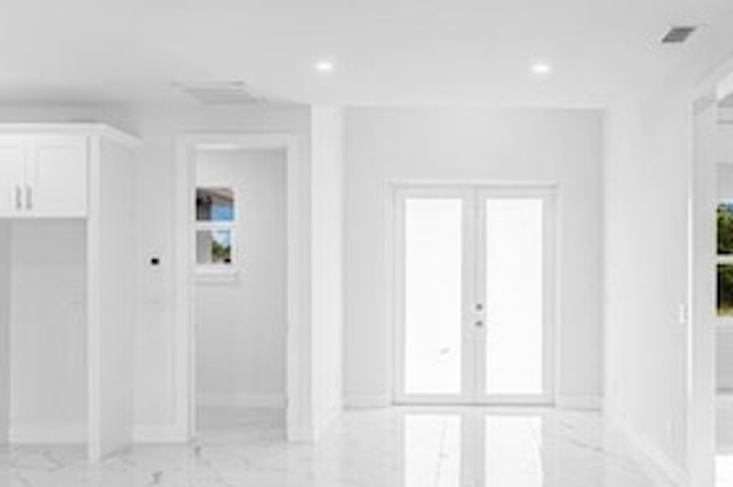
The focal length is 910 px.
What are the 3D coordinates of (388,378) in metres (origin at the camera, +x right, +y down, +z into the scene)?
(0.23, 1.33, 8.84)

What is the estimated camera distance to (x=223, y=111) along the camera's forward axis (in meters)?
7.09

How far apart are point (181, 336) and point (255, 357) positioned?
6.73ft

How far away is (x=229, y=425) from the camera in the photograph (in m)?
7.83

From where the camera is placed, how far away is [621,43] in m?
5.03

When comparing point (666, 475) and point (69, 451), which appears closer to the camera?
point (666, 475)

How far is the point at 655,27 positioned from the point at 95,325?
4138mm

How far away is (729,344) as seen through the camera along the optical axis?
9667 millimetres

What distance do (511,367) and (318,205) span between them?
2867 millimetres

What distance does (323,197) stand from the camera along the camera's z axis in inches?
291

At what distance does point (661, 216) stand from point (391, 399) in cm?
380

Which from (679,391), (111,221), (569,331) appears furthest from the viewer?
(569,331)

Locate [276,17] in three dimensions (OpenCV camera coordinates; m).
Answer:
(-0.43, -1.12, 4.66)

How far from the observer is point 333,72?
5860 mm

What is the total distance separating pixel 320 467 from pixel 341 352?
2.65 metres

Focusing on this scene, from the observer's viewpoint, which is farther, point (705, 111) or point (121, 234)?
point (121, 234)

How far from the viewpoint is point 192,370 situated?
279 inches

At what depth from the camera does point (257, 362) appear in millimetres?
8993

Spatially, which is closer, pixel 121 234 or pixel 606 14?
pixel 606 14

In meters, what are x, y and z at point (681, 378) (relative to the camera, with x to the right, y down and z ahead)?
(1.90, 0.81, 5.26)

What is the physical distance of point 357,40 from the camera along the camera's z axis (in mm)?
5074

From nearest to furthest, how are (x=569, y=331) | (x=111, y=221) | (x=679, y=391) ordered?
1. (x=679, y=391)
2. (x=111, y=221)
3. (x=569, y=331)

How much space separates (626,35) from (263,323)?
515 centimetres
